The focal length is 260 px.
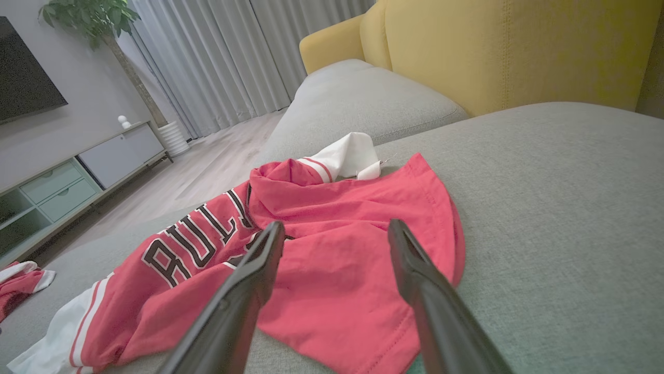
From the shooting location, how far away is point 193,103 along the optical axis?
3.51 m

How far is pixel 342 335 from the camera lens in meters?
0.16

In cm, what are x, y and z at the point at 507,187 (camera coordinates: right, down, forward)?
(16.2, -1.9, 23.4)

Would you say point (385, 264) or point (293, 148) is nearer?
point (385, 264)

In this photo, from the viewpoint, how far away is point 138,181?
2618 millimetres

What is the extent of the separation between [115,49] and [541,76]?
3660mm

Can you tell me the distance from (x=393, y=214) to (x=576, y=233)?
13.0 cm

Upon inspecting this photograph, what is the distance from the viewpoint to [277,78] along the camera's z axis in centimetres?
335.2

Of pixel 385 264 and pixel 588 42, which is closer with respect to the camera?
pixel 385 264

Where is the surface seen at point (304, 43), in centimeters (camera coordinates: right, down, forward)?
(-27.7, -161.8, 249.6)

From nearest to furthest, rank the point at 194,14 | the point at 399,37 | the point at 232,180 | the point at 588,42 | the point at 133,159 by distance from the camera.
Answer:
the point at 588,42, the point at 399,37, the point at 232,180, the point at 133,159, the point at 194,14

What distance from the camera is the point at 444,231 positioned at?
0.20 meters

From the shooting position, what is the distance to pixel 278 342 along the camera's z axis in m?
0.18

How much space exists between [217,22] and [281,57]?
844 mm

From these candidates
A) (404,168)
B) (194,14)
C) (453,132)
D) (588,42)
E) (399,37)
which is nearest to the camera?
(404,168)

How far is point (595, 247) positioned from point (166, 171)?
3073 mm

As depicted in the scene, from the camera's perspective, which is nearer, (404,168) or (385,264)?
(385,264)

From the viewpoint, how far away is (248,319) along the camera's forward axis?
7.2 centimetres

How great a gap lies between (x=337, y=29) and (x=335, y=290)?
9.077ft

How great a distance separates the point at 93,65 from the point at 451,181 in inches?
146.26

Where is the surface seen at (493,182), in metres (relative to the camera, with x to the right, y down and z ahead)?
(0.155, -0.025, 0.244)

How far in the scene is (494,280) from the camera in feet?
0.55

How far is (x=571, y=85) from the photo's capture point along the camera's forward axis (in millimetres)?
467
